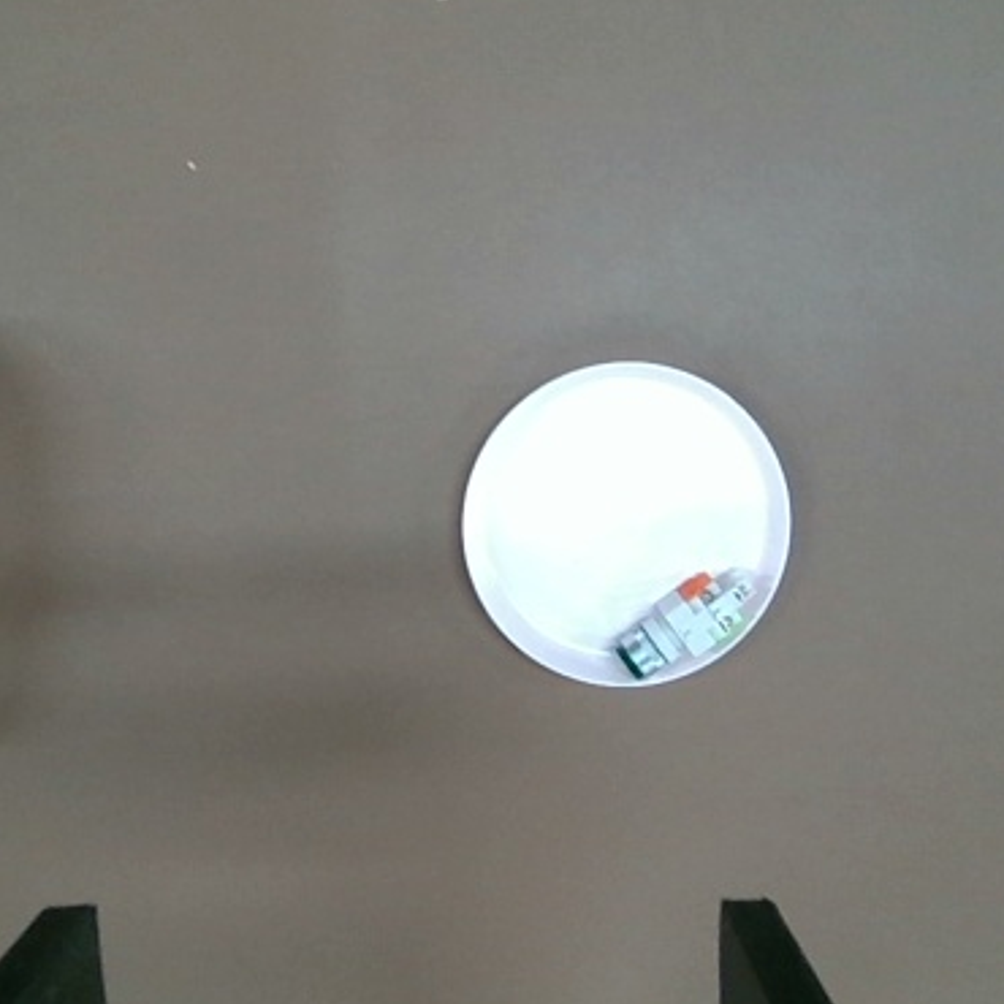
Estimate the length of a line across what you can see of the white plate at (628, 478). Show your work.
Actual span ~ 18.5 cm
Opposite edges: (465, 525), (788, 525)
Span in pixels = 788 - 465 = 323 px
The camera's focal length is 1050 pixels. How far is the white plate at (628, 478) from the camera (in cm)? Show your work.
Depth = focal length * actual span / span in pixels = 1050 * 18.5 / 323 = 60.1 cm
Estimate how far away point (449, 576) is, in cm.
62.1
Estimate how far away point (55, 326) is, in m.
0.608
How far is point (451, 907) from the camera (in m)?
0.648
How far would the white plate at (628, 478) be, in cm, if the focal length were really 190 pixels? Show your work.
Depth = focal length * actual span / span in pixels = 190 * 18.5 / 323 = 10.9 cm
